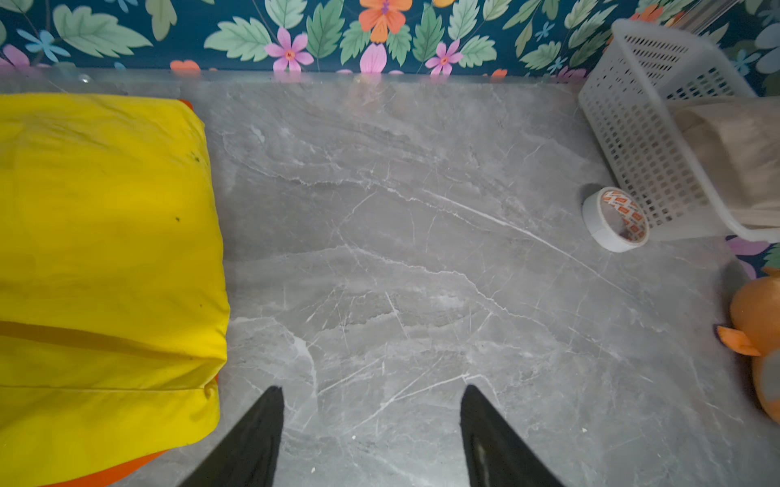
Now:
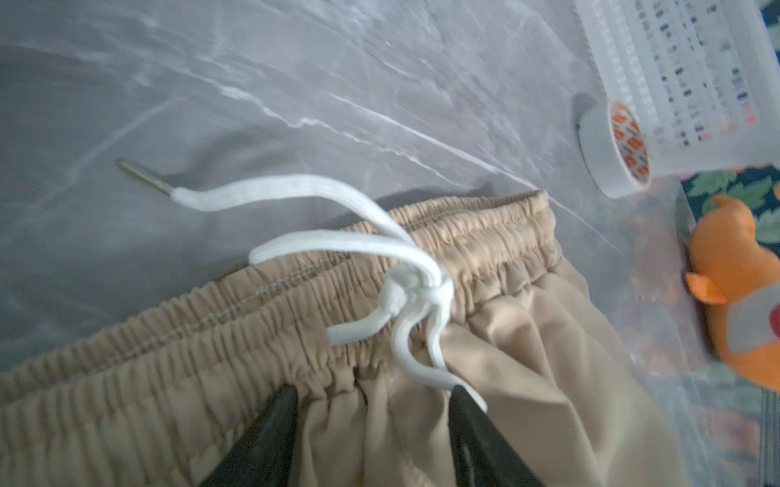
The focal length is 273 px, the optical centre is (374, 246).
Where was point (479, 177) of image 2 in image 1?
[492, 225]
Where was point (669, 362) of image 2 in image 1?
[674, 383]
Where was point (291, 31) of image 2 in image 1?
[411, 168]
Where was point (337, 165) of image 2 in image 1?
[422, 214]
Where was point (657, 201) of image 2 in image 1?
[684, 264]
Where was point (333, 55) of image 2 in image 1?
[425, 175]
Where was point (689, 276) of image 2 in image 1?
[720, 329]
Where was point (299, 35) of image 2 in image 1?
[413, 169]
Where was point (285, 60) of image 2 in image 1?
[408, 178]
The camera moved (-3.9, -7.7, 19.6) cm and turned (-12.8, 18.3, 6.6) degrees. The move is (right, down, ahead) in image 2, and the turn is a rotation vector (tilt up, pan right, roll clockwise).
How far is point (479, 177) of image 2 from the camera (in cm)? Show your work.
Match in image 1: (492, 225)
Lens distortion: small
Corrected for the turn = (492, 225) rotated by (12.8, -18.3, -6.6) degrees = (395, 157)
Shift in x = 395 − 479 = -84 px
Pixels from centre = 395 − 374 = 21 px
Depth = (focal length × move right − pixels from centre × move ahead) ÷ shift = (273 × (-3.9) − 21 × 19.6) ÷ (-84) = (-1064.7 − 411.6) ÷ (-84) = -1476.3 ÷ (-84) = 17.6 cm
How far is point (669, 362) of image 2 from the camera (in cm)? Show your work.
Match in image 1: (674, 383)
Lens distortion: small, but non-square pixels can throw off triangulation
Depth by eye ≈ 27.6 cm
